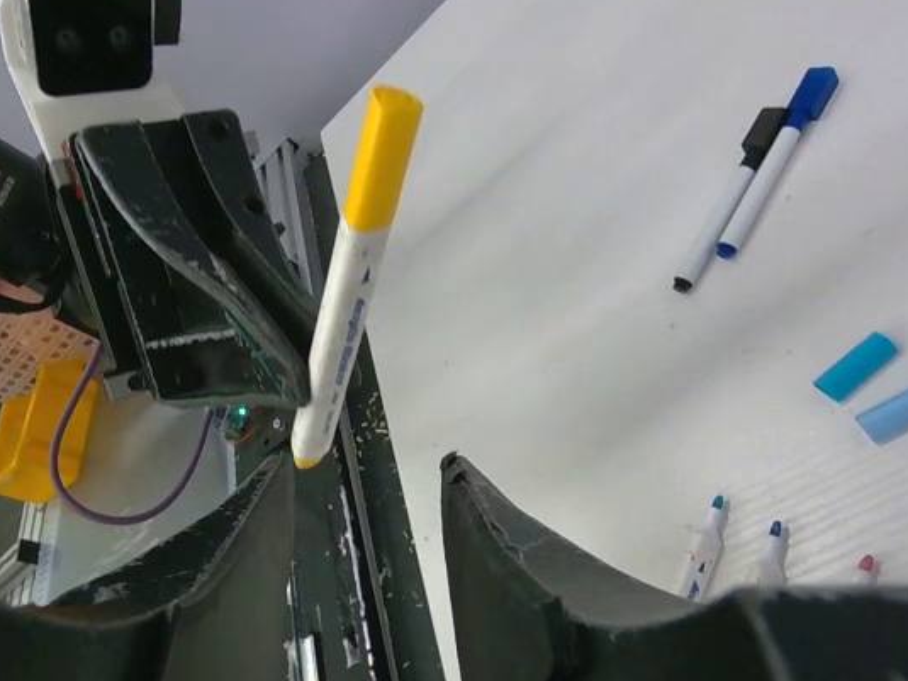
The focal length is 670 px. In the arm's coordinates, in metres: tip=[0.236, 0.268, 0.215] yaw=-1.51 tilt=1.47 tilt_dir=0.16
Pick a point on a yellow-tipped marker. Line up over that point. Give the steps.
Yellow-tipped marker: at (392, 123)
Where the gripper would land: (694, 615)
Offset right in the image ≈ 0.036 m (as if seen from straight overhead; perspective puts the point's pixel left of the landing spot)
Offset up in the image ≈ 0.054 m
Image right, in the arm's axes = (cos(yaw), sin(yaw)) = (cos(-1.51), sin(-1.51)) = (0.061, -0.998)
Image up, in the arm's axes = (-sin(yaw), cos(yaw)) = (0.998, 0.061)
Move = offset right · image right + offset up · image up = 0.036 · (0.061, -0.998) + 0.054 · (0.998, 0.061) = (0.056, -0.033) m
New position = tip + move = (0.236, 0.268) + (0.056, -0.033) = (0.292, 0.235) m
Distance to move = √(0.056² + (-0.033)²) = 0.065 m
Lined up before moving (within 0.02 m)? 0.065 ≥ 0.02, so no
